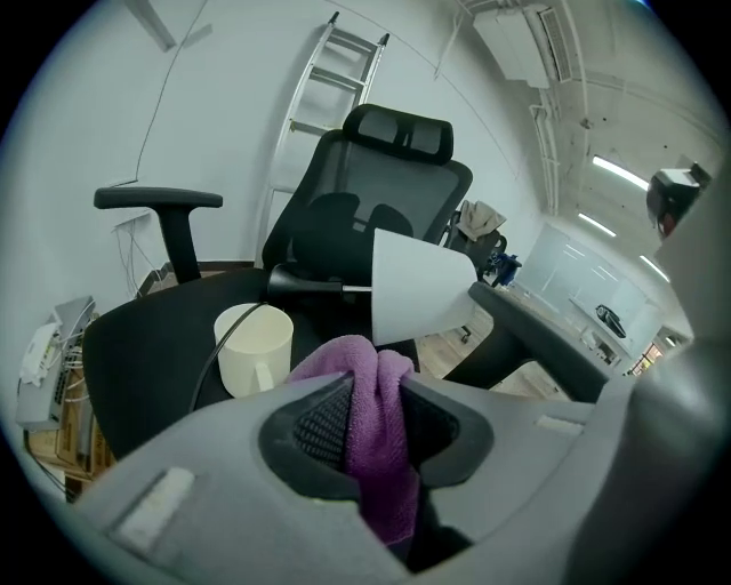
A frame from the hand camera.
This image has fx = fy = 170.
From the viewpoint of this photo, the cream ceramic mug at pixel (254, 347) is 13.9 cm away.
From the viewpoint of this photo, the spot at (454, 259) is 25.3 cm away.
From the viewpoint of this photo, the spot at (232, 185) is 78.3 cm away.
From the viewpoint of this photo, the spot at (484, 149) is 157.0 cm away.
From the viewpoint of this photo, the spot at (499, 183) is 206.9 cm away.
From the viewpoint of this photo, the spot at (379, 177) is 44.9 cm away.
